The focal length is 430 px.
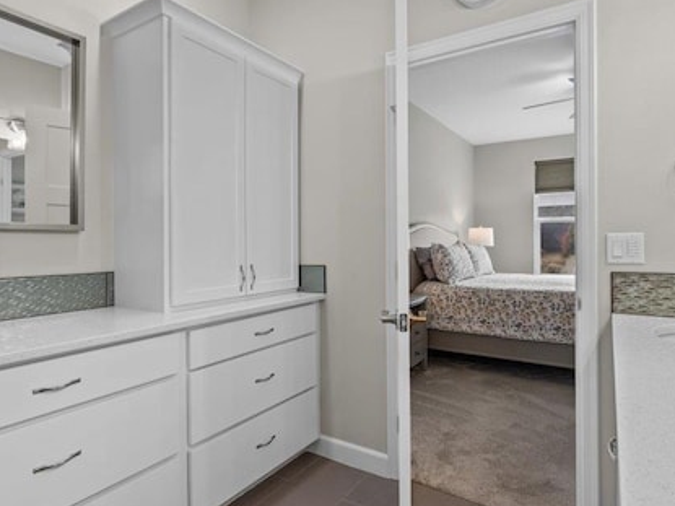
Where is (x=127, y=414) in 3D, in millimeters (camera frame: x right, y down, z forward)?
(-726, 556, 1503)

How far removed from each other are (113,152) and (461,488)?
233cm

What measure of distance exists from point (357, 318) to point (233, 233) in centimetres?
82

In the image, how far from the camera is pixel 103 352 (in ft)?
4.70

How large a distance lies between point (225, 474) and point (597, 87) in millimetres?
2220

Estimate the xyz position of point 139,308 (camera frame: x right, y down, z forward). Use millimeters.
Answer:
(-875, 242, 1905)

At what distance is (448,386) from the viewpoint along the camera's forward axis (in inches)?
141

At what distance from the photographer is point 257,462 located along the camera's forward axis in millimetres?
2035

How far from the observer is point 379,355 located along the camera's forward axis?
2319 mm

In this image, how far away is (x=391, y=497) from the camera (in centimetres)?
210

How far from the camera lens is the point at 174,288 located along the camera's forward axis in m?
1.84

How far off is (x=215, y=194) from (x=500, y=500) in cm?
196

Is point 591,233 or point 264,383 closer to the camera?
point 591,233

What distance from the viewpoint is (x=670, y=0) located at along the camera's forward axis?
159 cm

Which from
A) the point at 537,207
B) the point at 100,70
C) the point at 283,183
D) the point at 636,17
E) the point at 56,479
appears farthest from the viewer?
the point at 537,207

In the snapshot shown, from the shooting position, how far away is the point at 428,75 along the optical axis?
3.99 metres

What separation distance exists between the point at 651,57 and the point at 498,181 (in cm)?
539

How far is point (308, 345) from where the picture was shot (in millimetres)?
2387

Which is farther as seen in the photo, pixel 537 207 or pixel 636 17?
pixel 537 207

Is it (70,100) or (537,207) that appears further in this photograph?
(537,207)

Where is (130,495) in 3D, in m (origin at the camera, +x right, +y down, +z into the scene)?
(-0.72, 0.84, 1.52)

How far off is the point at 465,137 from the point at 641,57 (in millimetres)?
4964

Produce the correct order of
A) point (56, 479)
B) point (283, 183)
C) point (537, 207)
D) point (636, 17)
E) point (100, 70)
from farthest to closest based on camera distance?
point (537, 207) > point (283, 183) > point (100, 70) > point (636, 17) > point (56, 479)
